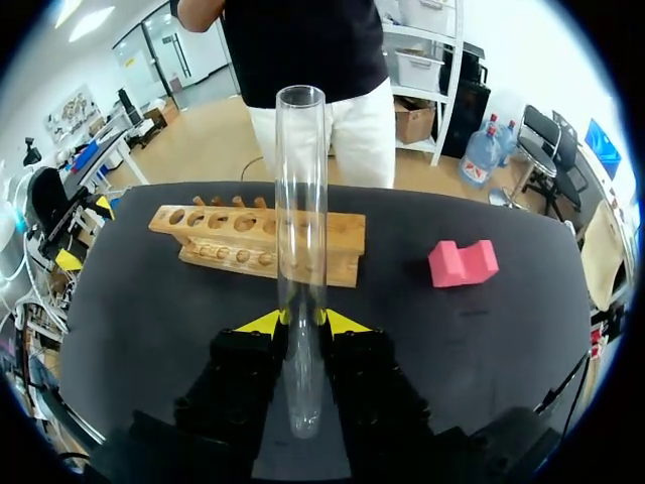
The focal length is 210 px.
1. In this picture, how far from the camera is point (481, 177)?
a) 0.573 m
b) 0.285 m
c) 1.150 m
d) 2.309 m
c)
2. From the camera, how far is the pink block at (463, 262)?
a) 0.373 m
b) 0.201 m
b)
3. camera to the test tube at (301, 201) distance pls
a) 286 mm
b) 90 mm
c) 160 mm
b)
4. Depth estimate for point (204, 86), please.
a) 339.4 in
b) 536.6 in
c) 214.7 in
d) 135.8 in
d)
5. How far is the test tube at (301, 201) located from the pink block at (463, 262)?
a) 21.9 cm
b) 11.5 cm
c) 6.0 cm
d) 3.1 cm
a)
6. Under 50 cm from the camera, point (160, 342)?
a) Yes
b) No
a)
